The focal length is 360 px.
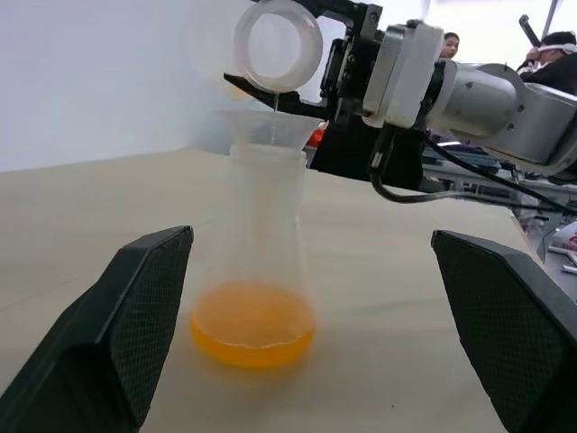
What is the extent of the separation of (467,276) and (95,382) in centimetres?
8.0

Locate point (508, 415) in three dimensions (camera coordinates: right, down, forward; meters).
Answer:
(0.043, 0.038, 0.068)

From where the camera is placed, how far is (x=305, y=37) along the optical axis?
0.215 metres

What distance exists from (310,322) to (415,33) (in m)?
0.194

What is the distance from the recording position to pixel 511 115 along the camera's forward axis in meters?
0.240

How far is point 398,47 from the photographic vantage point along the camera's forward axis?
0.603 ft

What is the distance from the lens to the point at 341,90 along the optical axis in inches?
8.32

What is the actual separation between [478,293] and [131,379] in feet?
0.239

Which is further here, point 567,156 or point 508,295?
point 567,156

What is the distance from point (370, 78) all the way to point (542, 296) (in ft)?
0.525

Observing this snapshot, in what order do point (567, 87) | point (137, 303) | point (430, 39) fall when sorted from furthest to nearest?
point (567, 87)
point (430, 39)
point (137, 303)

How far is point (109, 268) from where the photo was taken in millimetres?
68

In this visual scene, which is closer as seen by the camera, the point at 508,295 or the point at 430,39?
the point at 508,295

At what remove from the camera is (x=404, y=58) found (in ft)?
0.598

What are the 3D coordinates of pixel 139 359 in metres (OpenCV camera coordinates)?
(-0.028, 0.027, 0.067)

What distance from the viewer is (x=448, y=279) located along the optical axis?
0.307 feet

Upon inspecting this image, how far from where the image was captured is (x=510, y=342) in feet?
0.221

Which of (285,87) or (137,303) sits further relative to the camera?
(285,87)

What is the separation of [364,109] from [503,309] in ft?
0.509

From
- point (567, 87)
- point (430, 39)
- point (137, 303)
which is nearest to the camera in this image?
point (137, 303)

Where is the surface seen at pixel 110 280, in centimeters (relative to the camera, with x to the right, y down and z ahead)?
(-3.3, 1.2, 6.6)

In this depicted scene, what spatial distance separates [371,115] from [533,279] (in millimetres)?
154

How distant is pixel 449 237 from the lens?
0.095 meters
